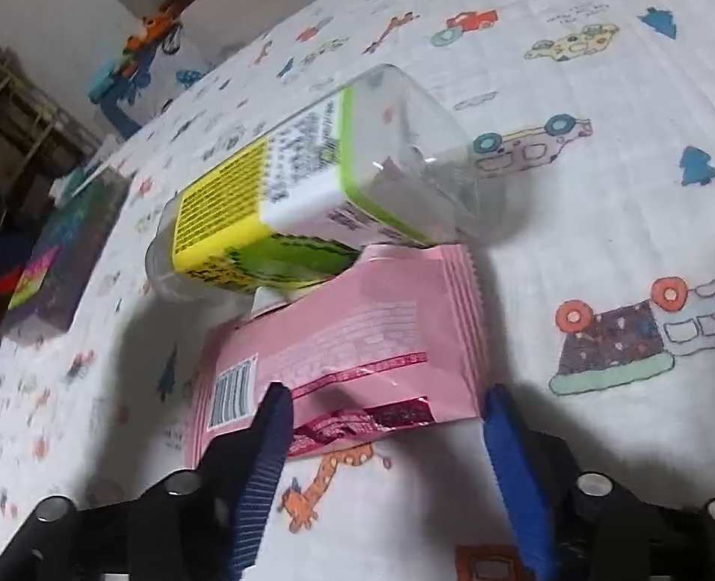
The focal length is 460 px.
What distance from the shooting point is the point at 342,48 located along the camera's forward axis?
0.329 meters

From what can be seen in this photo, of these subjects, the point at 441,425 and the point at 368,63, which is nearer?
the point at 441,425

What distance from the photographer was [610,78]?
0.156 metres

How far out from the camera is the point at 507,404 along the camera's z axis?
0.332 feet

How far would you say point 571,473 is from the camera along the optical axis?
7.6 cm

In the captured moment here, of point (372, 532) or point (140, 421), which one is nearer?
point (372, 532)

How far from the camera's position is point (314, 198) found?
0.423 ft

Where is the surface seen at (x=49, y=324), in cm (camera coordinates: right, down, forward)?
(-31.8, 3.7, 39.7)

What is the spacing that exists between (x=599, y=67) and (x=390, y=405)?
165 mm

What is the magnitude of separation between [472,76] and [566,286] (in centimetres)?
13.6

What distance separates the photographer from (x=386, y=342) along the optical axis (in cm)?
12.2

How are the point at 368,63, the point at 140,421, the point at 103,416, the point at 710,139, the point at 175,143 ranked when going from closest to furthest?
the point at 710,139, the point at 140,421, the point at 103,416, the point at 368,63, the point at 175,143

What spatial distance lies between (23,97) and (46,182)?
1.418 ft

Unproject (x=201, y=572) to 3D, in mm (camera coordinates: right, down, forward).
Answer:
(-27, 48, 64)

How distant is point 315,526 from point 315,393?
4.8 cm

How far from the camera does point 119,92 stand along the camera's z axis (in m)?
1.371

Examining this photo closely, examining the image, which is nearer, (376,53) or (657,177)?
(657,177)

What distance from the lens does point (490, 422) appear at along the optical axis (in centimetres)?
10.5

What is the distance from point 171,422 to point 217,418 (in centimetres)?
7.3

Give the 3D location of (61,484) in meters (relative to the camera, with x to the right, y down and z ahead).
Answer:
(-0.214, 0.140, 0.259)

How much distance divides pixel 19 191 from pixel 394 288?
219.8 centimetres

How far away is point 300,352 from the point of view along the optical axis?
14.0 cm

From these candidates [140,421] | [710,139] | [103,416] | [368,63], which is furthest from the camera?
[368,63]
